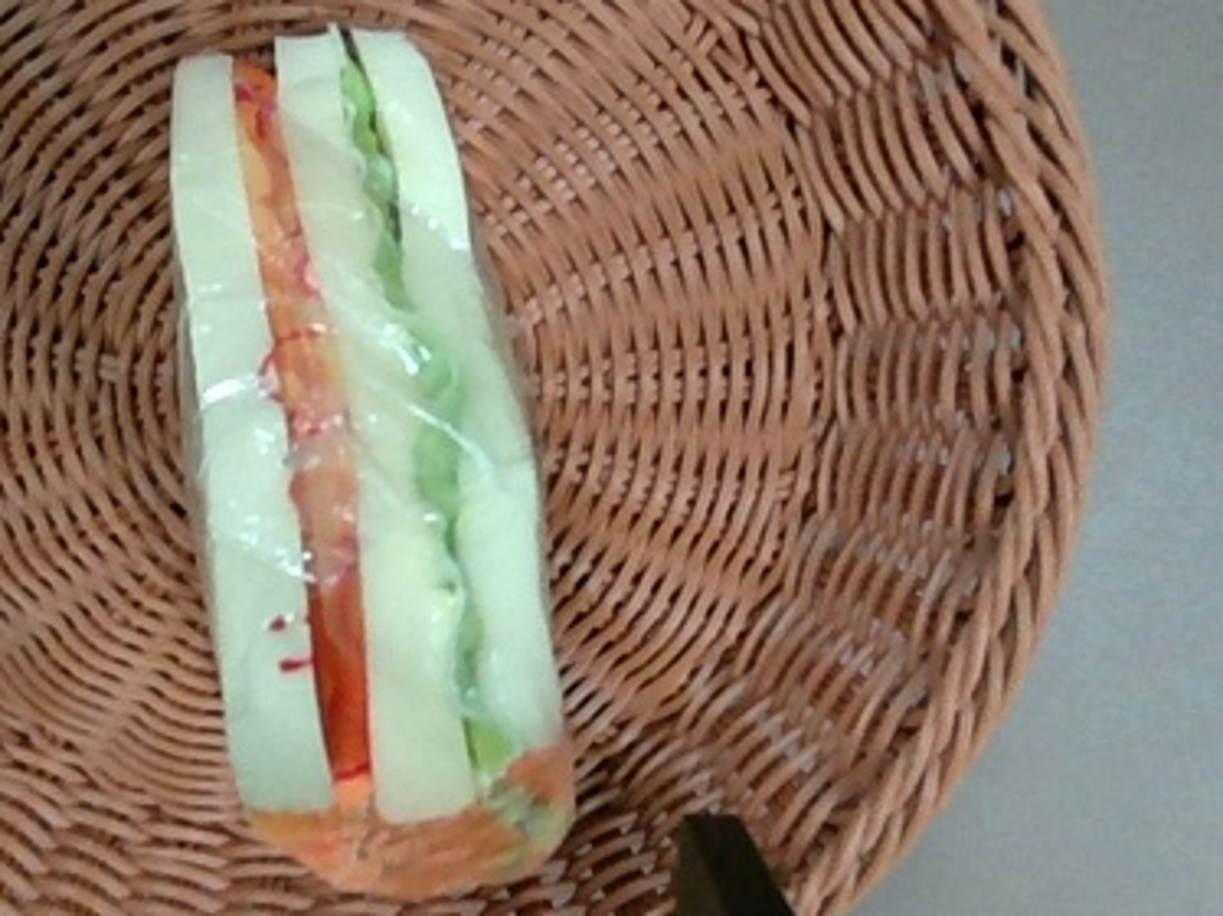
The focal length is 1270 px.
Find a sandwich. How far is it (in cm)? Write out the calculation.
Pixel: (364, 469)
Edges: (199, 482), (530, 444)
Apparent span = √((530 - 199)² + (482 - 444)²) = 333 px
Physical span ≈ 4.8 cm
Depth = focal length × physical span / apparent span = 1270 × 4.8 / 333 = 18.3 cm
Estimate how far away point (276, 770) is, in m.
0.166
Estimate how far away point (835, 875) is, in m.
0.240
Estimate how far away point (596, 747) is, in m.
0.287
